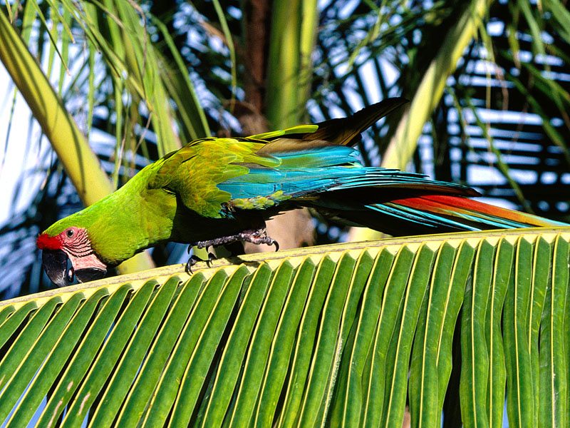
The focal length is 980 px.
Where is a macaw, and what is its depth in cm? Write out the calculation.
Location: (258, 194)
Edge pixels: (37, 240), (557, 222)
Size in pixels = sqrt((557 - 37)^2 + (240 - 222)^2) = 520 px
Real size ≈ 73.0 cm
Depth = focal length * real size / size in pixels = 980 * 73.0 / 520 = 137.6 cm
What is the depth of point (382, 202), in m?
1.292
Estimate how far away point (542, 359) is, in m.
1.012
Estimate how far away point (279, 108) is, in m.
1.541
